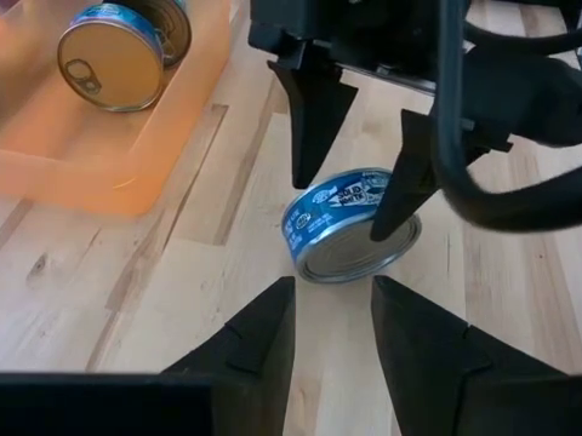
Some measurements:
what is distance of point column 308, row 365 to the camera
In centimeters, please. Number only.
24.5

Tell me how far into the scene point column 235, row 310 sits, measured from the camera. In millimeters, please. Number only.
267

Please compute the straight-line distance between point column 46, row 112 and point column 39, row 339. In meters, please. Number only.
0.232

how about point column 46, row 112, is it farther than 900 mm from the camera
Nope

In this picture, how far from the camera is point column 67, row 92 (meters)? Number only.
0.396

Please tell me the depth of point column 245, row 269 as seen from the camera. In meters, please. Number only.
0.284

